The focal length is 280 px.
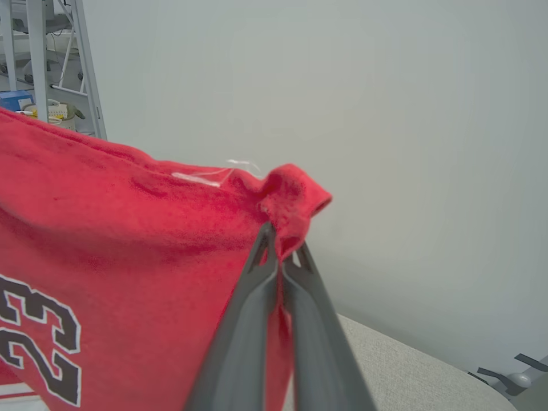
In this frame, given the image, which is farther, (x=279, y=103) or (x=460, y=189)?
(x=279, y=103)

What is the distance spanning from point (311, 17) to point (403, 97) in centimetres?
18.9

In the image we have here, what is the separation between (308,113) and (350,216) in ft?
0.70

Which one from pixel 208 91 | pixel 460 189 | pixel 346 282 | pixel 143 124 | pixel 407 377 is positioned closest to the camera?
pixel 407 377

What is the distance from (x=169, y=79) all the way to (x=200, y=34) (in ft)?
0.44

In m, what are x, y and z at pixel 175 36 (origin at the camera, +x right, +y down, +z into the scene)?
(-0.201, -0.344, 0.562)

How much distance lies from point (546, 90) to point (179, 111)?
64.7cm

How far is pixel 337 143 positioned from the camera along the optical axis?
19.99 inches

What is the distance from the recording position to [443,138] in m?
0.43

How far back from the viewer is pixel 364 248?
0.59 meters

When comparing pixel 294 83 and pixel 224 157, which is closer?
pixel 294 83

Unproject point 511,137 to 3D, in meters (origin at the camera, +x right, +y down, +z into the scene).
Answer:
(0.332, -0.095, 0.389)

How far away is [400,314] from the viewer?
623 millimetres

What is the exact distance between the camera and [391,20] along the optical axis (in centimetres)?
39.0

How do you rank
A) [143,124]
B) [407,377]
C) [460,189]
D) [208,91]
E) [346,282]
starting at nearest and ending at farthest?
[407,377] → [460,189] → [208,91] → [346,282] → [143,124]

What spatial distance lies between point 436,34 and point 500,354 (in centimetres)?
61.2

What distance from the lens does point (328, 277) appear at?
0.67 metres

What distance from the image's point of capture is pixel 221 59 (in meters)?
0.54

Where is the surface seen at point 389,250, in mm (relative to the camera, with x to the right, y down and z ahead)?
(229, 90, 562)

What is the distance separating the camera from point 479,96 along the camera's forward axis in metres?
0.38

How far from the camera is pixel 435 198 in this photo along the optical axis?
476 mm

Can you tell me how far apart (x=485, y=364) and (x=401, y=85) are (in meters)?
0.60
